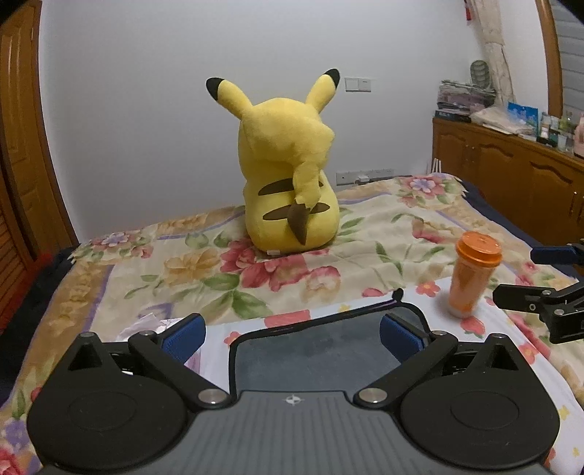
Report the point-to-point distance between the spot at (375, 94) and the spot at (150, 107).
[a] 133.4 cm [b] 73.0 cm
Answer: [a] 133.4 cm
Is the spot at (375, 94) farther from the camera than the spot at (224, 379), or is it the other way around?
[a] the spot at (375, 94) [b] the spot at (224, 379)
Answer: [a] the spot at (375, 94)
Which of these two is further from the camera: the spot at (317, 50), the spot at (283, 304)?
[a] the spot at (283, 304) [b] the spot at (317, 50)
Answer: [b] the spot at (317, 50)
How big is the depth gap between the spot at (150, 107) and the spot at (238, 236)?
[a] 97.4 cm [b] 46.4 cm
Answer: [b] 46.4 cm
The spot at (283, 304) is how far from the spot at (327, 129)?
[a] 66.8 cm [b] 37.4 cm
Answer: [b] 37.4 cm
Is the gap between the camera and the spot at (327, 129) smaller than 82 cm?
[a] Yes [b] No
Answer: [a] Yes
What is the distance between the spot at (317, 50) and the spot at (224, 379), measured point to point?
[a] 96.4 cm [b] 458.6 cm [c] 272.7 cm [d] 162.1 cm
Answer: [d] 162.1 cm
